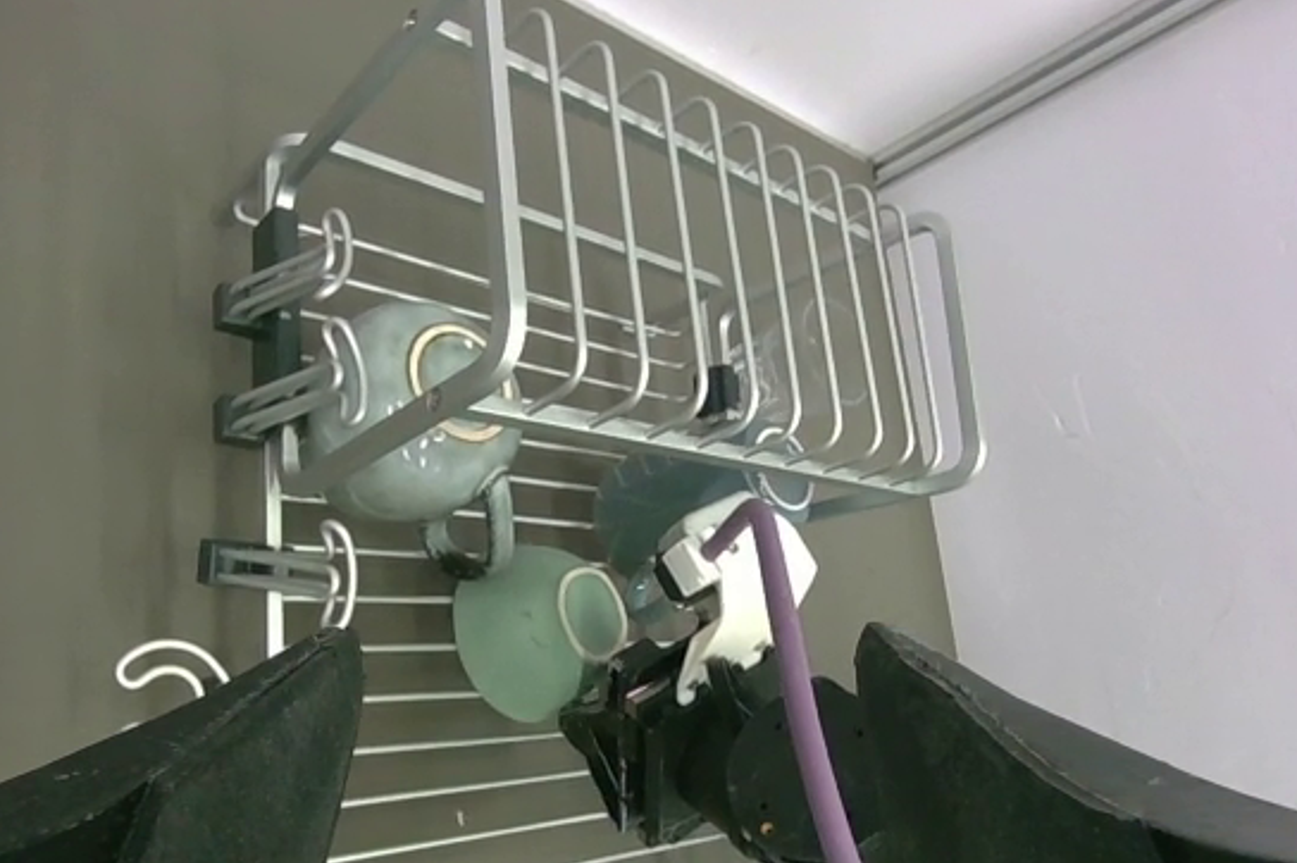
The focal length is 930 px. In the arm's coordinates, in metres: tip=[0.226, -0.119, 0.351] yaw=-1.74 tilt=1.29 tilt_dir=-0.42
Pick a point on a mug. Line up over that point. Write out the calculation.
Mug: at (537, 623)
Where the gripper would land: (95, 768)
Gap right in the picture ≈ 0.163 m
Gap up in the picture ≈ 0.073 m
Picture right, in the arm's axes = (cos(yaw), sin(yaw)) = (cos(-1.74), sin(-1.74)) = (-0.168, -0.986)
Picture up, in the arm's axes = (-sin(yaw), cos(yaw)) = (0.986, -0.168)
Move = gap right * picture right + gap up * picture up = 0.163 * (-0.168, -0.986) + 0.073 * (0.986, -0.168) = (0.045, -0.173) m
Target = tip + move = (0.226, -0.119) + (0.045, -0.173) = (0.271, -0.292) m
Distance to move = sqrt(0.045^2 + (-0.173)^2) = 0.179 m
Lined up before the move (within 0.02 m)? 0.179 >= 0.02, so no
